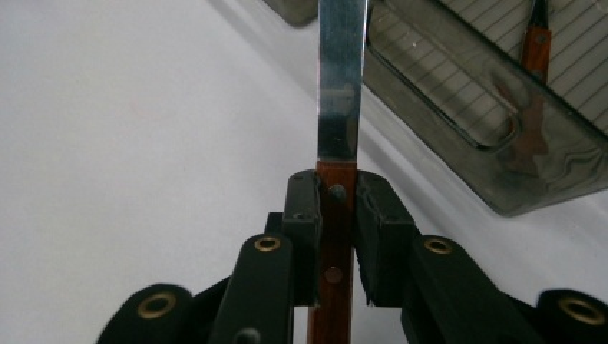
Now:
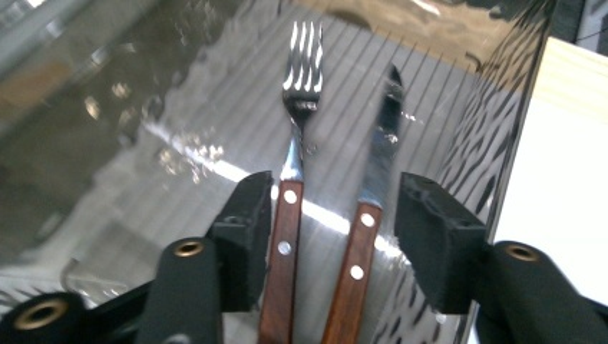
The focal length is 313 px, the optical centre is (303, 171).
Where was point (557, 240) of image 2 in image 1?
out of view
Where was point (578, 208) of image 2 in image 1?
out of view
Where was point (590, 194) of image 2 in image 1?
out of view
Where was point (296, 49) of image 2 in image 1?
out of view
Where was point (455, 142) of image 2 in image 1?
out of view
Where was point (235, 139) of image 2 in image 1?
out of view
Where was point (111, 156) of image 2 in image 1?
out of view
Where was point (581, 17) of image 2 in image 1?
out of view
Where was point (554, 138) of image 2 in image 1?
out of view
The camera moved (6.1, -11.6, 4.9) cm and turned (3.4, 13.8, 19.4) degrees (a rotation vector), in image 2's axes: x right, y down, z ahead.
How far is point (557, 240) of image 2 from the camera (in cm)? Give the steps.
Same point in image 1: out of view, so can't triangulate
Depth ≈ 17.1 cm
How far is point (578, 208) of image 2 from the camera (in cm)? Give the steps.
Same point in image 1: out of view, so can't triangulate
Depth ≈ 17.9 cm
